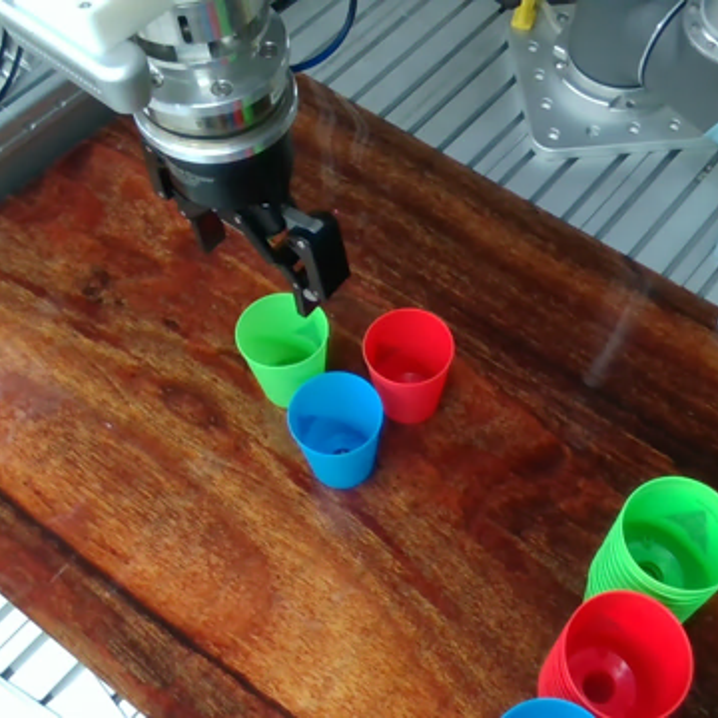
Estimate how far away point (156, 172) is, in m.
0.60
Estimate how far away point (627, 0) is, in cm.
89.8
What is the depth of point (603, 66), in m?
0.98
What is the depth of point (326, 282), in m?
0.58
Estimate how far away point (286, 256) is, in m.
0.58
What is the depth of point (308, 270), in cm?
56.3
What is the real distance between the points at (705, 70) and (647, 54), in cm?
7.8
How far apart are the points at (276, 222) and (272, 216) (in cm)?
0.5
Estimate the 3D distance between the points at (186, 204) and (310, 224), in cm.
10.4
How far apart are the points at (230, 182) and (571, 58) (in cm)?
61.0
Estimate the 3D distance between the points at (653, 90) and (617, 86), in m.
0.06
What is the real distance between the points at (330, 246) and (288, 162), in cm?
5.6
